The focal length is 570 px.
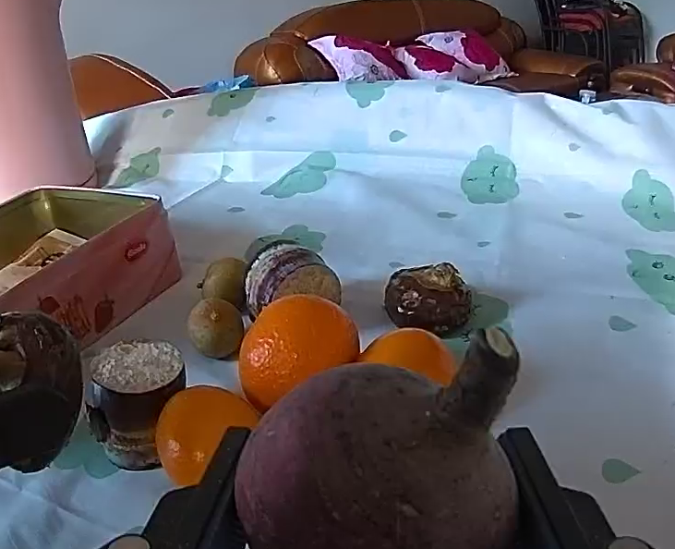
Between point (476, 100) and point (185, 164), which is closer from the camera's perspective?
point (476, 100)

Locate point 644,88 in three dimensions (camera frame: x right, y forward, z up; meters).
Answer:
(1.796, 2.870, 1.121)

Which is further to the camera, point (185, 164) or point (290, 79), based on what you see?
point (290, 79)

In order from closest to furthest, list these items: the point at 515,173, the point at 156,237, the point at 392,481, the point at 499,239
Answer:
1. the point at 392,481
2. the point at 156,237
3. the point at 499,239
4. the point at 515,173

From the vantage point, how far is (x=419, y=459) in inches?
3.18

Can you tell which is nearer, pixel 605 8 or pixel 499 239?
pixel 499 239

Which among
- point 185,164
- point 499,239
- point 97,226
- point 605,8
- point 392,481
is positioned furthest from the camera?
point 605,8

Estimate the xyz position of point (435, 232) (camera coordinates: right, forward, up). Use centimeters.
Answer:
(6.0, 34.4, 2.6)

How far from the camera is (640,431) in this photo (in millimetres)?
180

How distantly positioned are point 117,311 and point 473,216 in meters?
0.226

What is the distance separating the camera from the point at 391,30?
291.5 cm

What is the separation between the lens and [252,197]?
42.9 centimetres

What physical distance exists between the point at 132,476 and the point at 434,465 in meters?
0.147

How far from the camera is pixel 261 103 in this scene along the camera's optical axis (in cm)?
50.6

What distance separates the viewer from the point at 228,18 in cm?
266.1

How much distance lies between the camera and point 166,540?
8.0cm

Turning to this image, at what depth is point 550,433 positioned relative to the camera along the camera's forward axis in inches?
7.36

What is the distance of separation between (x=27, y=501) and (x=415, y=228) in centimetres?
26.7

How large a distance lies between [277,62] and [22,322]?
260.6 cm

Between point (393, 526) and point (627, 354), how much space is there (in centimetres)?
18.4

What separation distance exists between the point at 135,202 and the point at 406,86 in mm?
256

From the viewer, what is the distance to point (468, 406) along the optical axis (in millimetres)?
82

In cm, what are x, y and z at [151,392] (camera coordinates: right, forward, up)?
(-6.3, 18.2, -3.9)
